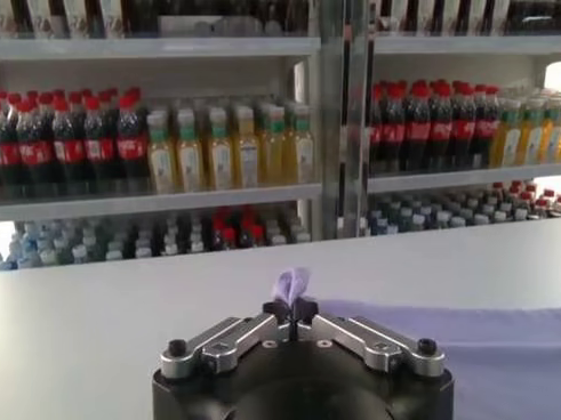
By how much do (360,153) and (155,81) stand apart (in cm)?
70.2

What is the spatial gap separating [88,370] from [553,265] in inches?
17.76

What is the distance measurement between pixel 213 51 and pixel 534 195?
1.102 metres

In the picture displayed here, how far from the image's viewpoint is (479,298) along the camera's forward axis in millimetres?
344

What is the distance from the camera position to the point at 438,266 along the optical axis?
40.1 cm

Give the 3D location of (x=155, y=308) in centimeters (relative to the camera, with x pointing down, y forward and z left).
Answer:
(8.7, 32.7, 11.0)

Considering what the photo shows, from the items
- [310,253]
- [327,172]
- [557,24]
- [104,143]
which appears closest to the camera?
[310,253]

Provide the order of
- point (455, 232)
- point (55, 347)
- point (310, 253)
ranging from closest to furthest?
point (55, 347) < point (310, 253) < point (455, 232)

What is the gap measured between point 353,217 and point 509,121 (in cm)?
57.0

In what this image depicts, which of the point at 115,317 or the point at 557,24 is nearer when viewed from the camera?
the point at 115,317

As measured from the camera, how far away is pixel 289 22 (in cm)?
93.1

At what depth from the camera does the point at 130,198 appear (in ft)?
2.922

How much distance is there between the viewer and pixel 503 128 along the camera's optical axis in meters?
1.101

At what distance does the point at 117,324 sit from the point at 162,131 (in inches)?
26.67

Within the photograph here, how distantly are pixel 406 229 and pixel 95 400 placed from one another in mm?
1028

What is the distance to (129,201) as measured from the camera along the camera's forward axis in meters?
0.892

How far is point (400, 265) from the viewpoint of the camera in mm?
403

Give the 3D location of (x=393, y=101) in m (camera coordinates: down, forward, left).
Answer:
(-0.290, 1.020, -0.301)

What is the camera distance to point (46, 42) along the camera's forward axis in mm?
791

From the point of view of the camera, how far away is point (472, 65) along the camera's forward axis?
1402 millimetres

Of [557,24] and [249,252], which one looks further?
[557,24]

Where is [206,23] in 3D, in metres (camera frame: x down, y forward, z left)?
(-0.435, 0.877, 0.174)

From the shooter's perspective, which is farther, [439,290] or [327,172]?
[327,172]
